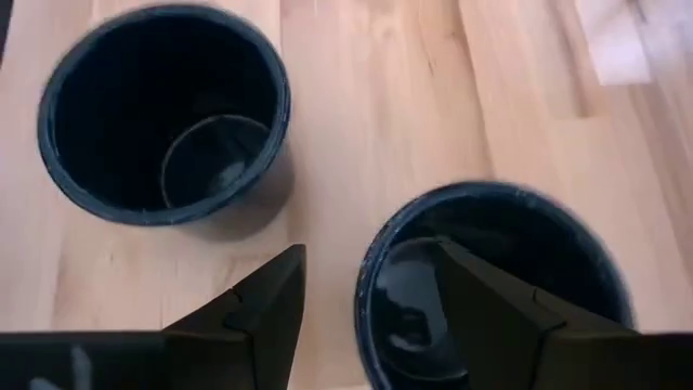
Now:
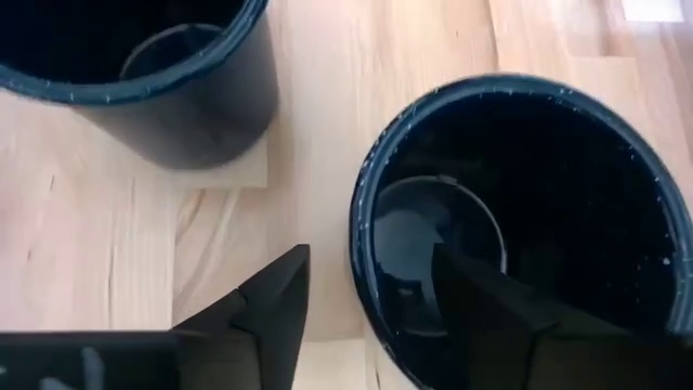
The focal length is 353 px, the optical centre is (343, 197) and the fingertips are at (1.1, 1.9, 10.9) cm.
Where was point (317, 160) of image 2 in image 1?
[329, 228]
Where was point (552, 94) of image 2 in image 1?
[512, 195]
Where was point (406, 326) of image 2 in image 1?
[412, 374]
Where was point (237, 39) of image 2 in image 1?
[268, 161]
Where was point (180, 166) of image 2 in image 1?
[214, 240]
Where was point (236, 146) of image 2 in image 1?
[261, 221]
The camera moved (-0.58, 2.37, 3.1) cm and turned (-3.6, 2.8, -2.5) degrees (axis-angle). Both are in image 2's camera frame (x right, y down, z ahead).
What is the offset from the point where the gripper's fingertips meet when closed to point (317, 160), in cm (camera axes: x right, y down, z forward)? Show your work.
In image 1: (329, 228)
Lens distortion: small
Without the rotation = (329, 228) rotated by (3.6, -2.8, 2.5) degrees = (311, 205)
Shift in y = 205 − 160 = 45 px
Pixels from centre = 205 − 197 = 8 px
Depth = (focal length × move down − pixels from centre × move ahead) ÷ shift = (353 × 2.37 − 8 × 3.1) ÷ 45 = (836.61 − 24.8) ÷ 45 = 811.81 ÷ 45 = 18.0 cm
Right of the camera = (x − centre x) × depth ÷ focal length = (317 − 343) × 18.0 ÷ 353 = -1.3 cm
Down from the camera = (y − centre y) × depth ÷ focal length = (160 − 197) × 18.0 ÷ 353 = -1.9 cm
From the fingertips = (right, down, depth) − fingertips = (-1.3, -1.9, 18.0) − (1.1, 1.9, 10.9) = (-2.4, -3.8, 7.1) cm
Would closing now pinch that exact spot? no
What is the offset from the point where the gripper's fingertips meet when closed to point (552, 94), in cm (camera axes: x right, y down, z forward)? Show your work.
In image 1: (512, 195)
Lens distortion: small
Without the rotation = (512, 195) rotated by (3.6, -2.8, 2.5) degrees = (492, 180)
Shift in y = 180 − 94 = 86 px
Pixels from centre = 180 − 197 = -17 px
Depth = (focal length × move down − pixels from centre × move ahead) ÷ shift = (353 × 2.37 − (-17) × 3.1) ÷ 86 = (836.61 − (-52.7)) ÷ 86 = 889.31 ÷ 86 = 10.3 cm
Right of the camera = (x − centre x) × depth ÷ focal length = (552 − 343) × 10.3 ÷ 353 = 6.1 cm
Down from the camera = (y − centre y) × depth ÷ focal length = (94 − 197) × 10.3 ÷ 353 = -3.0 cm
From the fingertips = (right, down, depth) − fingertips = (6.1, -3.0, 10.3) − (1.1, 1.9, 10.9) = (5.0, -4.9, -0.6) cm
Would closing now pinch that exact spot? no
